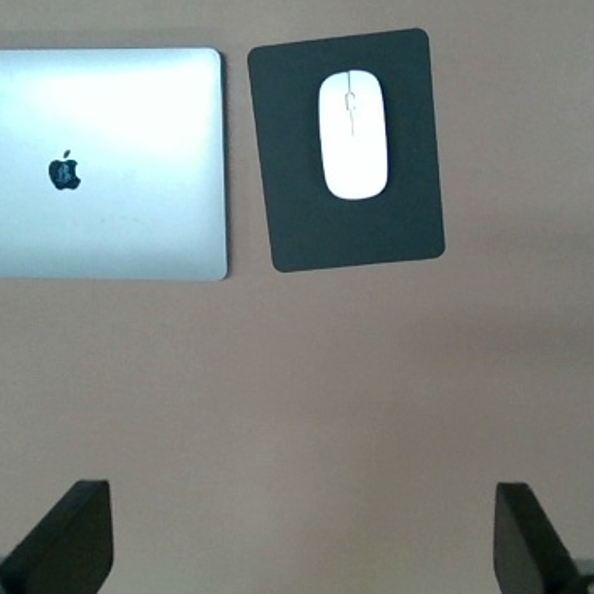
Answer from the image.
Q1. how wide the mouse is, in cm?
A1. I'd say 5.9 cm.

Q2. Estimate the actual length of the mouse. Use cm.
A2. Around 11.4 cm long.

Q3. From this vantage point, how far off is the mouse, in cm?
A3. It's roughly 58.3 cm from the lens.

